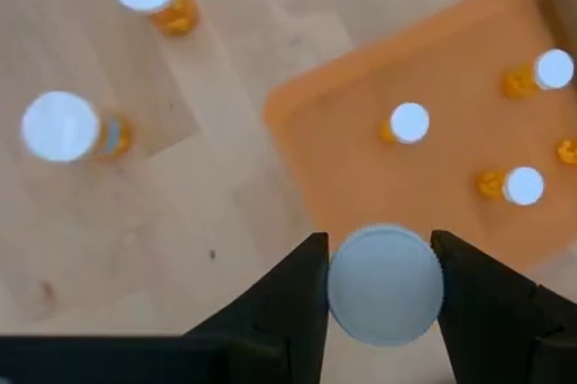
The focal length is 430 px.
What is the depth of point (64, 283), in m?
0.33
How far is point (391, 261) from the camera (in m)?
0.09
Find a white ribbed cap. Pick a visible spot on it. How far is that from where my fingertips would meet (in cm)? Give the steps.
Where the fingertips would meet: pixel (376, 248), depth ≈ 10.9 cm
White ribbed cap: pixel (384, 272), depth ≈ 9.3 cm
Ahead = object depth - fingertip depth = 9.3 - 10.9 = -1.6 cm
Right of the fingertips ≈ 0.0 cm
Down from the fingertips ≈ 0.3 cm
Straight-line distance = √(ahead² + right² + down²) = √((-1.6)² + 0.0² + 0.3²) = 1.6 cm
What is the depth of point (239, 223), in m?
0.34
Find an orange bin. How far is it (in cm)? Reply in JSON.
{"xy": [370, 181], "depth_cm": 34.8}
